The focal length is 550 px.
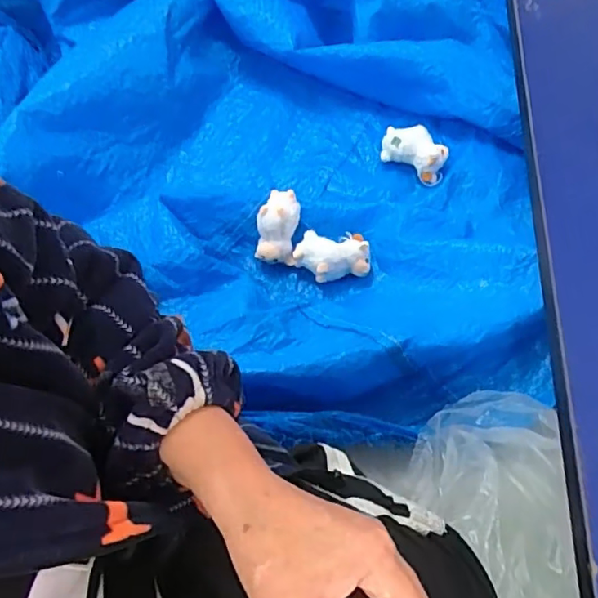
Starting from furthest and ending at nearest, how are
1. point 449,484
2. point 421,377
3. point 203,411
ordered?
1. point 421,377
2. point 449,484
3. point 203,411

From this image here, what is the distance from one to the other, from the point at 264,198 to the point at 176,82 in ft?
0.95

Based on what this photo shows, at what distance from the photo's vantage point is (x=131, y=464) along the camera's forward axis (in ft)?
0.98

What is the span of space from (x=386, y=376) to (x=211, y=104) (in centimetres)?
63.5

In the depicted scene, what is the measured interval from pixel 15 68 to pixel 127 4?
228 millimetres

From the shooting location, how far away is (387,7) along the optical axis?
1.07m

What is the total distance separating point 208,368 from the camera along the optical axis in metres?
0.32

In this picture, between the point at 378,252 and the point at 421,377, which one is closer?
the point at 421,377

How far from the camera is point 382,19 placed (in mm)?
1069

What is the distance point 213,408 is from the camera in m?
0.32

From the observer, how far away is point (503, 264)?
83.8 centimetres

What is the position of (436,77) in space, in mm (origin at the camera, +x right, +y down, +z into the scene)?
(251, -404, 999)

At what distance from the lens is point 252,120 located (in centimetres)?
106.7

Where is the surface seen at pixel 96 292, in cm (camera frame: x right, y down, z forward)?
(-12.4, -0.4, 33.5)

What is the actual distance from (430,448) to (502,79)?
28.67 inches

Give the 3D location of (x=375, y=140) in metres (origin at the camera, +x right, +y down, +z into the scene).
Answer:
(0.148, -0.308, 1.061)

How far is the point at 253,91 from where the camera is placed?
1107mm

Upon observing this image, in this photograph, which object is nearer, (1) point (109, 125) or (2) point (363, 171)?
(1) point (109, 125)

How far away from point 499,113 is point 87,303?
0.93 meters

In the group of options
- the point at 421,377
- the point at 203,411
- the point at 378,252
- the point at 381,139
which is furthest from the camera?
the point at 381,139

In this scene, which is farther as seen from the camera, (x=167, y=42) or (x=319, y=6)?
(x=319, y=6)

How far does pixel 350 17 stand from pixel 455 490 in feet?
3.16

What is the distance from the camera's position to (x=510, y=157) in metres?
1.03
